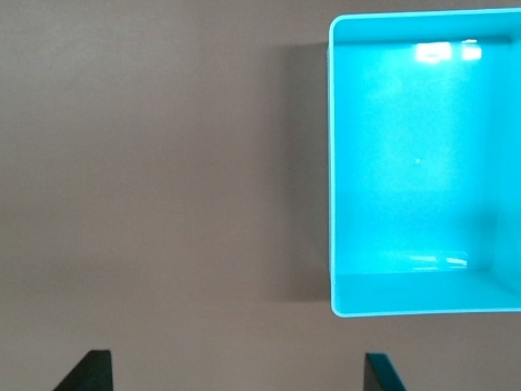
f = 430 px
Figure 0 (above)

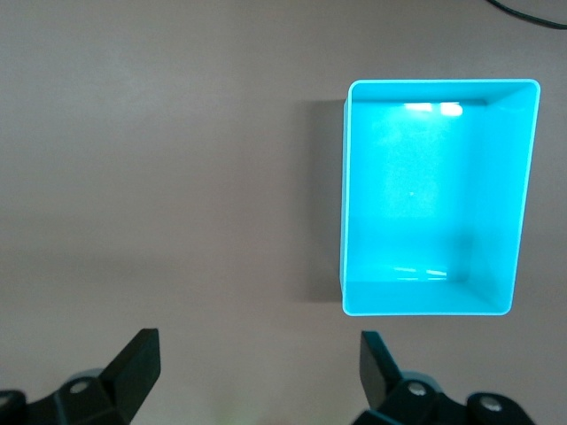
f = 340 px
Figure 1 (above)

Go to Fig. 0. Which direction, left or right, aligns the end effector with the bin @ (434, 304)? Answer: right
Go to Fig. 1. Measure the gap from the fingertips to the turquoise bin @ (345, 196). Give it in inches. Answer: 13.1
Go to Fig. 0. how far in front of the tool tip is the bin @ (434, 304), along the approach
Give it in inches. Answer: 12.4
